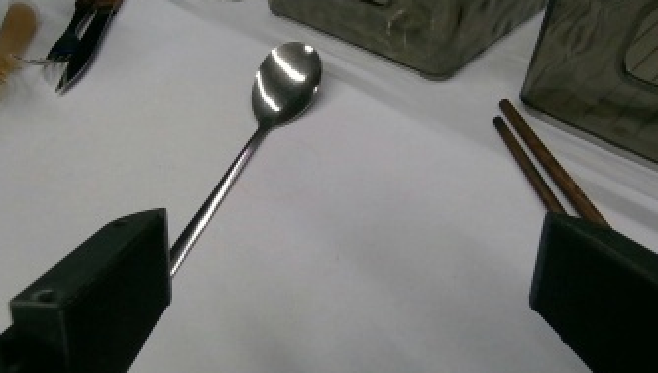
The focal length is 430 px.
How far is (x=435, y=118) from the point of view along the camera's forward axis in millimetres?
211

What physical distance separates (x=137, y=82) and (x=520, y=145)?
21.8 cm

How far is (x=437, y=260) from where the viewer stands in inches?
6.20

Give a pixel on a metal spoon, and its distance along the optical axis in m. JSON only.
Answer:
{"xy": [270, 116], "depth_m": 0.217}

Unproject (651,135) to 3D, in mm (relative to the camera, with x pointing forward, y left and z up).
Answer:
(174, -125, 20)

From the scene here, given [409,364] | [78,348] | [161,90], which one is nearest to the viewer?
[78,348]

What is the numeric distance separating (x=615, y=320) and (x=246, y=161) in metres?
0.159

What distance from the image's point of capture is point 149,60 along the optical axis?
0.913ft

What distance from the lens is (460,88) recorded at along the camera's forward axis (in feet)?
0.737

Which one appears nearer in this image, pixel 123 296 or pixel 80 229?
pixel 123 296

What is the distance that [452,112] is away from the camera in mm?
212

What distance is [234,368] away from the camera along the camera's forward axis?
0.137m

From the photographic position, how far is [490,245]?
16.0cm

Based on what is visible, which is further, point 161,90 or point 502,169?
point 161,90

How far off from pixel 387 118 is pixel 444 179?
0.156ft

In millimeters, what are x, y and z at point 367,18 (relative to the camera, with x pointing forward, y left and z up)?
(240, -21, 92)

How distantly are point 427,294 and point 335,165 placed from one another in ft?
0.239

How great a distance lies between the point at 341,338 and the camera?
0.141m
